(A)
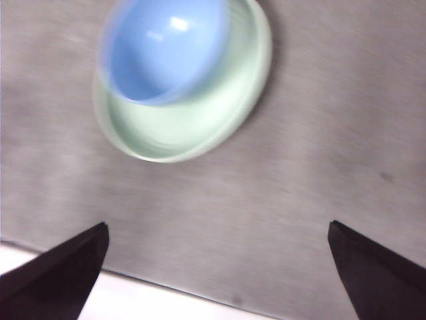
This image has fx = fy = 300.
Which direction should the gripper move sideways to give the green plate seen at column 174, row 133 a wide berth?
right
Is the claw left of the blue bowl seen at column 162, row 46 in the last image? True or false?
false
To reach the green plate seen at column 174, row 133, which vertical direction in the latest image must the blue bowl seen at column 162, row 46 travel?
down
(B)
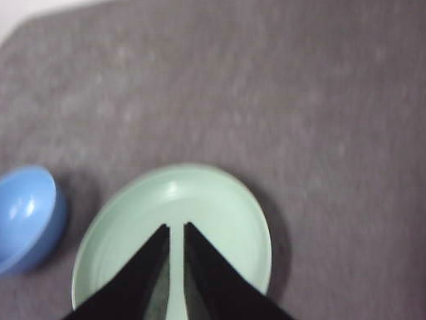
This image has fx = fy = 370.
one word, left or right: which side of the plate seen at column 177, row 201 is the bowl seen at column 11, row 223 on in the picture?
left
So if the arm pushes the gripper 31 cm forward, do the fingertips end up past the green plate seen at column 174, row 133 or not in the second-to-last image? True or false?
true
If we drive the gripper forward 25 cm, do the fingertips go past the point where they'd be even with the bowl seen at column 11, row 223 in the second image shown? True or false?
false
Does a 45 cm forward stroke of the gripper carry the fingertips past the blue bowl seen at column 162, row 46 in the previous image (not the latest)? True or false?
true
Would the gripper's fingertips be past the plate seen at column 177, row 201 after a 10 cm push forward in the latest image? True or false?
false
